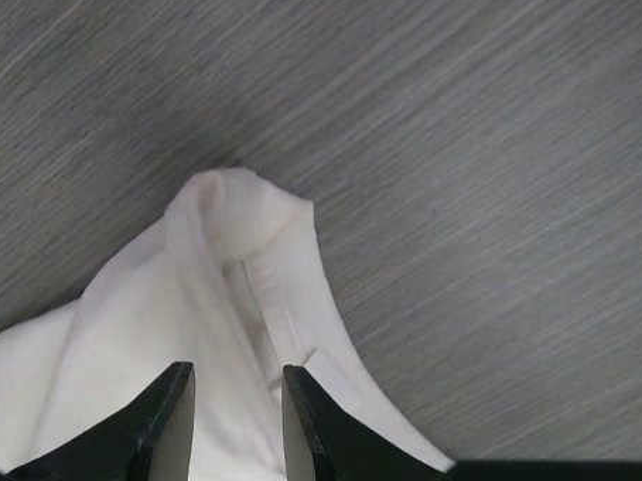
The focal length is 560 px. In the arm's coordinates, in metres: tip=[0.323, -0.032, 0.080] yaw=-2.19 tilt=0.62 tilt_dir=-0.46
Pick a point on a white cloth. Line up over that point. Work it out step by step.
White cloth: at (219, 289)
Going straight down, the gripper lands at: (255, 317)
Offset right in the picture ~ -0.013 m
Offset up in the picture ~ 0.012 m
Picture right, in the arm's axes = (cos(yaw), sin(yaw)) = (cos(-2.19), sin(-2.19)) = (-0.580, -0.814)
Picture up, in the arm's axes = (-sin(yaw), cos(yaw)) = (0.814, -0.580)
Move = offset right * picture right + offset up * picture up = -0.013 * (-0.580, -0.814) + 0.012 * (0.814, -0.580) = (0.017, 0.004) m
Goal = tip + move = (0.323, -0.032) + (0.017, 0.004) = (0.340, -0.028) m
Length of the move = sqrt(0.017**2 + 0.004**2) = 0.017 m
Lined up before the move (within 0.02 m)? 0.017 < 0.02, so yes
